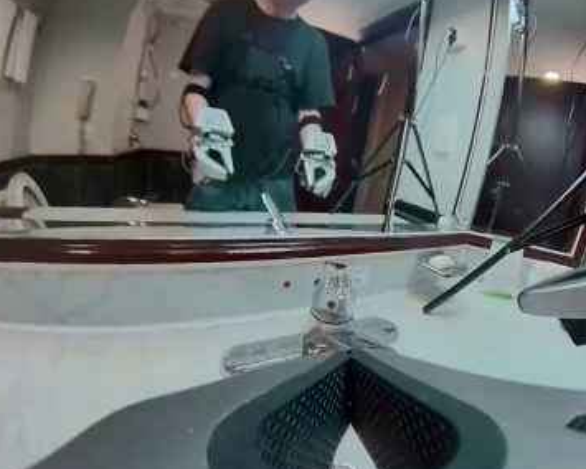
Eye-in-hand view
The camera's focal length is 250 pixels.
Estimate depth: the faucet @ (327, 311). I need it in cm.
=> 29
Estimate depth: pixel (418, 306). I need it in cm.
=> 44
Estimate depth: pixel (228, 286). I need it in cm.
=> 36
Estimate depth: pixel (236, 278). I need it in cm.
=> 36
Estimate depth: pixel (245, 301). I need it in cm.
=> 38
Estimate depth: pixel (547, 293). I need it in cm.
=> 14
